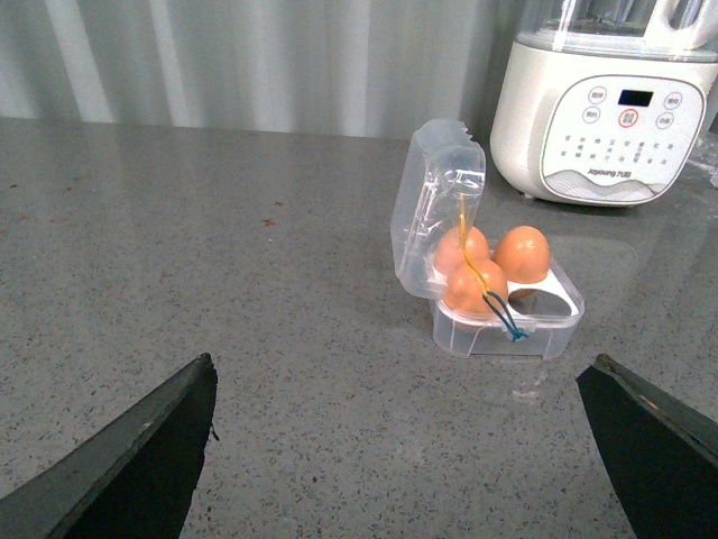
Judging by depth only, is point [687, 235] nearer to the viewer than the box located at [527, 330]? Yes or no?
no
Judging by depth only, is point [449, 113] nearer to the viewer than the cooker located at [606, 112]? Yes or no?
no
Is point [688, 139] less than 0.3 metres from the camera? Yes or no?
no
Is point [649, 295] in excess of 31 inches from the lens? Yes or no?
no
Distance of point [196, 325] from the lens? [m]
That's 0.323 metres.
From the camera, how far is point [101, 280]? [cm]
I'd estimate 36.3 centimetres.
